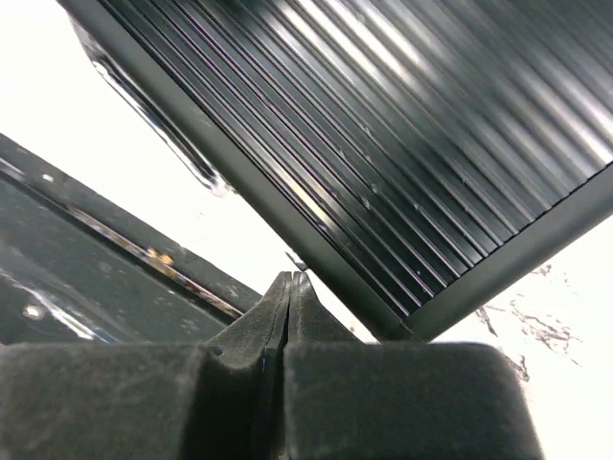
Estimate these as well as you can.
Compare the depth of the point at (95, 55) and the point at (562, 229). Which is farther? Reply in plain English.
The point at (95, 55) is the farther one.
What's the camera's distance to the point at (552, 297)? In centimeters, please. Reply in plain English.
Roughly 16.3 centimetres.
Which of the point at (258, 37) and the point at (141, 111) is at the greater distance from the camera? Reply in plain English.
The point at (141, 111), it's more distant.
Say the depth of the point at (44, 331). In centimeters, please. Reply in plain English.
About 26.4 centimetres from the camera.
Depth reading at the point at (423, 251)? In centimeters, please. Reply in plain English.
Its depth is about 11.1 centimetres.
